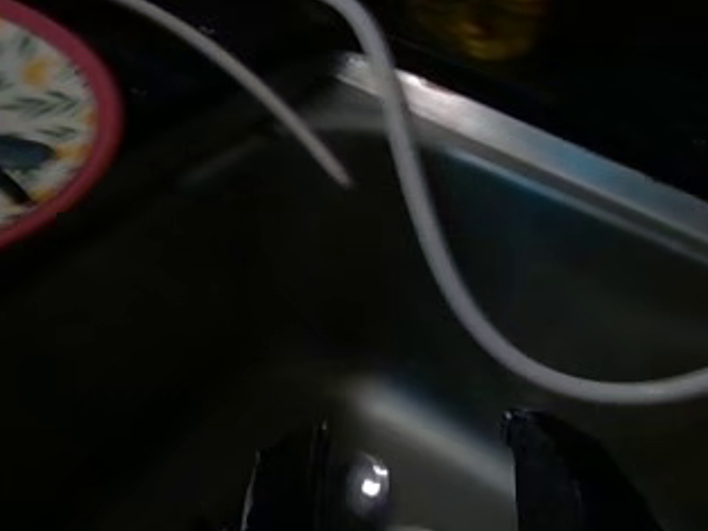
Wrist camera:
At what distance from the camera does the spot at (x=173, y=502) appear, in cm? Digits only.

45.5

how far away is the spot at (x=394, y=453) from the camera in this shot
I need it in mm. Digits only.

510

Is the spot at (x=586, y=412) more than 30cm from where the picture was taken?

yes

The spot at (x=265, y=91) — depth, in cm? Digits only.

39.6

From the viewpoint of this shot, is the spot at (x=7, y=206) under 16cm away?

no

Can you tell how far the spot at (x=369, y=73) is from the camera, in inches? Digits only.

18.9

